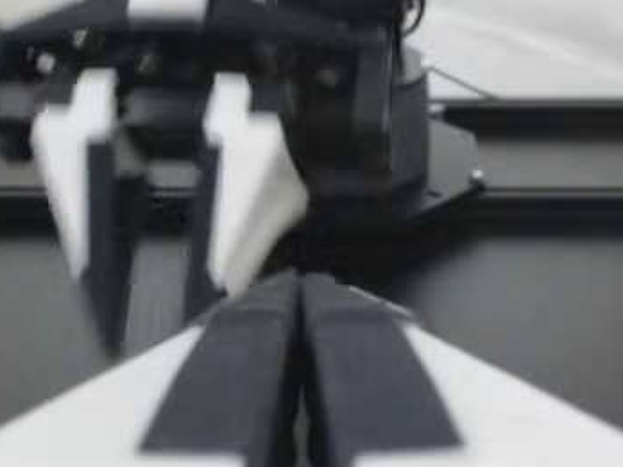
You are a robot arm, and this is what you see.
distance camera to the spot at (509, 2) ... 1008 millimetres
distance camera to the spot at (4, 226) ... 779 millimetres
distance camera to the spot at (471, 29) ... 1036 millimetres
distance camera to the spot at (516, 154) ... 868 millimetres
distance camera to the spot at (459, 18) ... 1035 millimetres
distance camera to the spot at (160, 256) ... 738 millimetres
